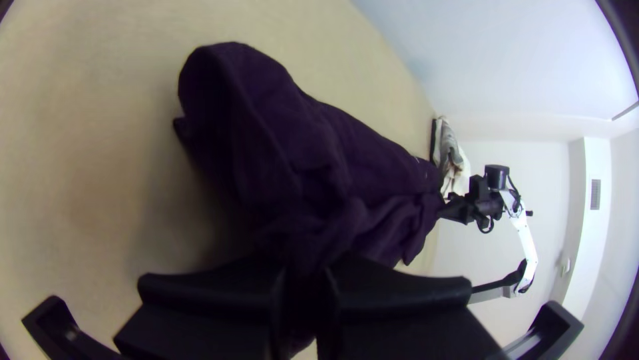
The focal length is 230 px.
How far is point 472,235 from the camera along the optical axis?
1.307m

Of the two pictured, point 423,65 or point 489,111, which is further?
point 489,111

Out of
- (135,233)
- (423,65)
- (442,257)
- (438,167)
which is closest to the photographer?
(135,233)

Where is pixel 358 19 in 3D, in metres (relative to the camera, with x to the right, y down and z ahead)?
(0.088, -0.265, 0.293)

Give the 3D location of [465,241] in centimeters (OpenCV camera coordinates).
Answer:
(117.9, 41.5, 133.1)

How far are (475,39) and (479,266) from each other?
1.610 m

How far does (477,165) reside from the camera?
1.359 m

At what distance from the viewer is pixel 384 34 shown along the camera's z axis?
413 millimetres

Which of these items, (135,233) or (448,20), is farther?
(448,20)

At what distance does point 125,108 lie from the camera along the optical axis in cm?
9.5

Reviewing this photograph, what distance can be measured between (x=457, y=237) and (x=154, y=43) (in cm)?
180.9

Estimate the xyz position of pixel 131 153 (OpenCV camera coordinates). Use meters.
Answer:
(-0.095, -0.017, 0.101)

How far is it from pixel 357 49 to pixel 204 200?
11.33 inches

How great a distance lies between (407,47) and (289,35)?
0.430 m

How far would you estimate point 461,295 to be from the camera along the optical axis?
0.041 meters

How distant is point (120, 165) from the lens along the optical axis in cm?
9.6

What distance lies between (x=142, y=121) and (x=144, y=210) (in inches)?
1.99

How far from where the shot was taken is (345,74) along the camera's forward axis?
0.257m

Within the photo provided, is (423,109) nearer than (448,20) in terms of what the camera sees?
No

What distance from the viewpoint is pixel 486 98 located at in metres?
0.674

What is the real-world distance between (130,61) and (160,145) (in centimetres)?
5.7

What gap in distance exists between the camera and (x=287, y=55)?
185mm

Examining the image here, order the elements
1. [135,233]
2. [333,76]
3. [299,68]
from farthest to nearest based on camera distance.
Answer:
[333,76] → [299,68] → [135,233]
